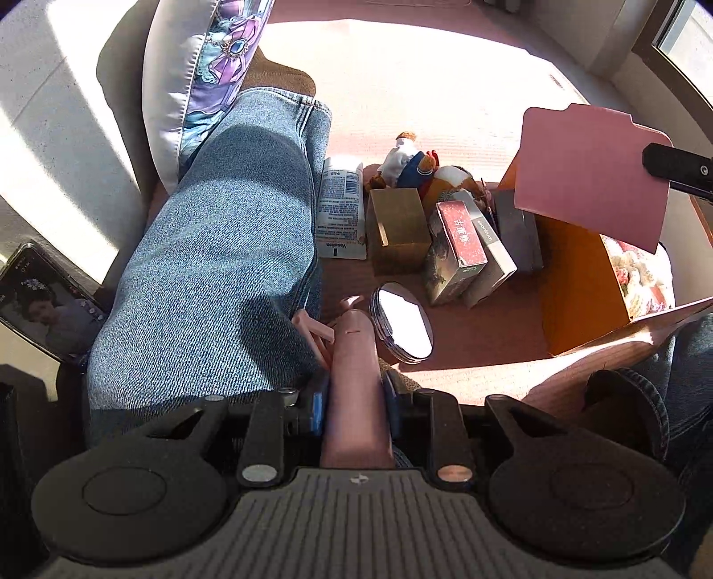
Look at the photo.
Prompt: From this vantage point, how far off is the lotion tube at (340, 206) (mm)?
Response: Approx. 320 mm.

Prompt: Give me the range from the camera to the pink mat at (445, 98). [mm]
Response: Approx. 438 mm.

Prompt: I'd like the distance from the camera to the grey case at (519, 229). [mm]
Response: Approx. 257 mm.

